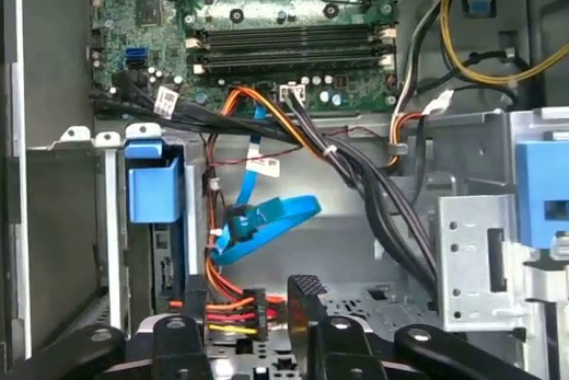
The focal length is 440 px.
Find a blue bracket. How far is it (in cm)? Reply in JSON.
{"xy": [544, 161], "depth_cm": 18.5}
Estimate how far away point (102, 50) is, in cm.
35.5
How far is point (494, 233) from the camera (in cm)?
19.4
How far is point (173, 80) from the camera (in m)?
0.350
